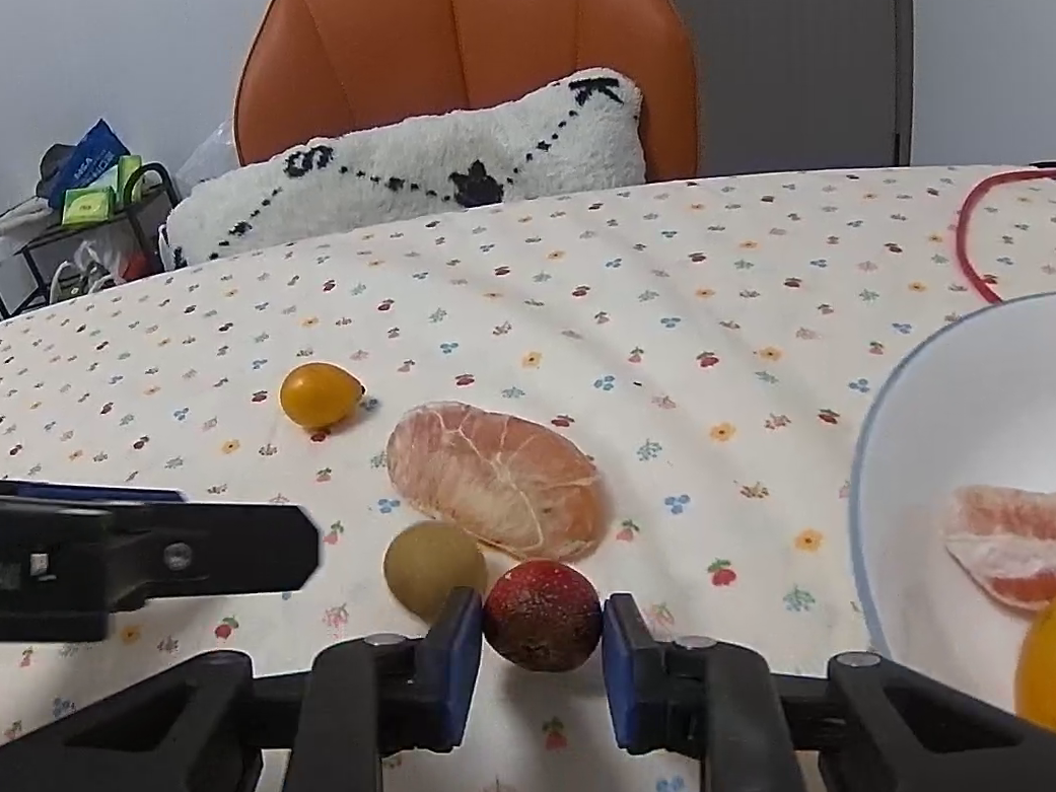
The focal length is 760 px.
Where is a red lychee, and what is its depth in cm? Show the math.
Position in the image: (542, 616)
Opposite edges: (540, 671), (546, 560)
Size in pixels = √((546 − 540)² + (671 − 560)²) = 111 px
True size ≈ 2.1 cm
Depth = focal length × true size ÷ size in pixels = 760 × 2.1 ÷ 111 = 14.4 cm
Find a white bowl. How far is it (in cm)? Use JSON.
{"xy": [912, 408], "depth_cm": 17.6}
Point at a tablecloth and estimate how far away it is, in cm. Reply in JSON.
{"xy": [628, 286], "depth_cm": 30.5}
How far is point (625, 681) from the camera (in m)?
0.101
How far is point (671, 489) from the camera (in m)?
0.217
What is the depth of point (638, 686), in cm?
9.7
